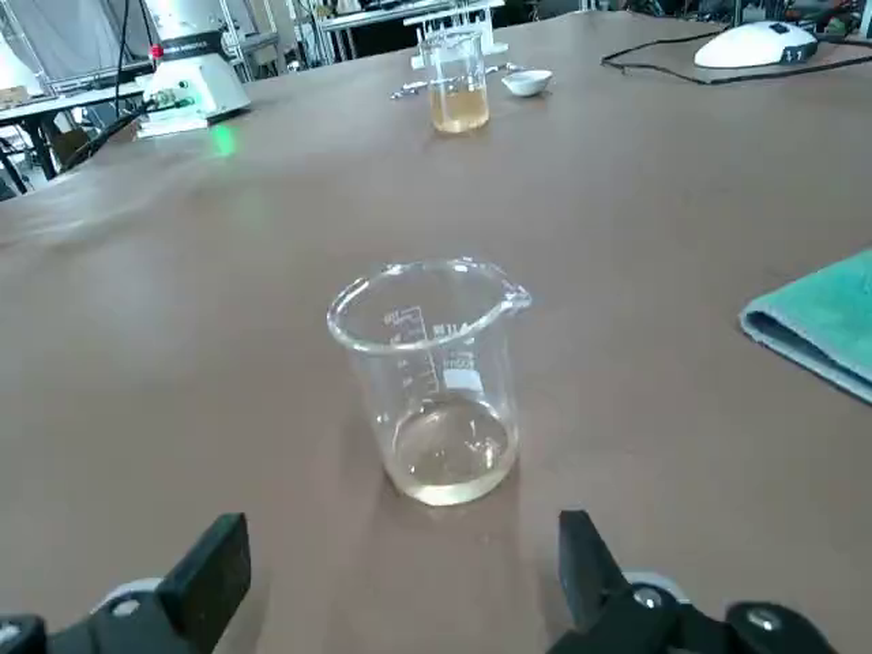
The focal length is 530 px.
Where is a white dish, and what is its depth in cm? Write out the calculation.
Location: (527, 82)
Opposite edges: (505, 86), (550, 80)
Span in the image = √((550 − 505)² + (86 − 80)²) = 45 px
Actual span ≈ 6.0 cm
Distance = focal length × actual span ÷ span in the image = 530 × 6.0 ÷ 45 = 70.7 cm
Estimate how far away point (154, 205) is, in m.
0.606
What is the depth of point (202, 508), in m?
0.208
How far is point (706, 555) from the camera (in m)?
0.158
